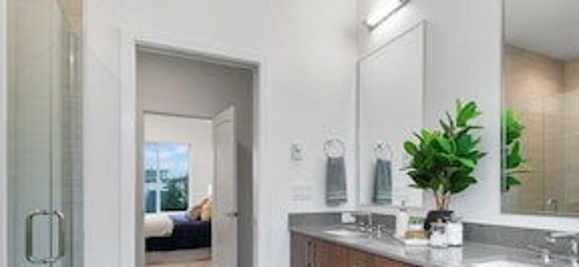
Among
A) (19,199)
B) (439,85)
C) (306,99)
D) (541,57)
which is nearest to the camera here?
(19,199)

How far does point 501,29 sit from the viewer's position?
170cm

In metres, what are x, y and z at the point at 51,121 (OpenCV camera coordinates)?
(-1.00, -0.03, 1.68)

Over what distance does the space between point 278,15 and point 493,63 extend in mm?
1496

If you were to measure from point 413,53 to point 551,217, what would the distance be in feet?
4.18

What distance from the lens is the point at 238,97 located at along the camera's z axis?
14.3 ft

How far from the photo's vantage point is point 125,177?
7.04 ft

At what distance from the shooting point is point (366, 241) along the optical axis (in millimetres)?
1695

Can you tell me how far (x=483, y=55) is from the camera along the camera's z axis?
178cm

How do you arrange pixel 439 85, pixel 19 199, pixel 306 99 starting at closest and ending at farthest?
1. pixel 19 199
2. pixel 439 85
3. pixel 306 99

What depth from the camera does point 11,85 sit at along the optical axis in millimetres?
1168

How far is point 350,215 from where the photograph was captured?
2563 mm

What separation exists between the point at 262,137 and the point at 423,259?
1468 mm

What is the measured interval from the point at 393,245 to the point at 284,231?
1018 mm

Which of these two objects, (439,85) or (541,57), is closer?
(541,57)

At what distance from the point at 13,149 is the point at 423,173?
1629 mm

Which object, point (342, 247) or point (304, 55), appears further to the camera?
point (304, 55)

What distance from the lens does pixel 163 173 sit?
23.9 ft

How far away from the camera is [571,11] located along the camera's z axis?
4.79 feet

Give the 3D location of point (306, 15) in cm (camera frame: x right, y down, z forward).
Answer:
(15, -82, 278)

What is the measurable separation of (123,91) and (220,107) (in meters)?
2.16

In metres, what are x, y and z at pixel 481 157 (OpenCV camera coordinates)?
(0.93, 0.12, 1.67)

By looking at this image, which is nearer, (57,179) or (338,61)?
(57,179)
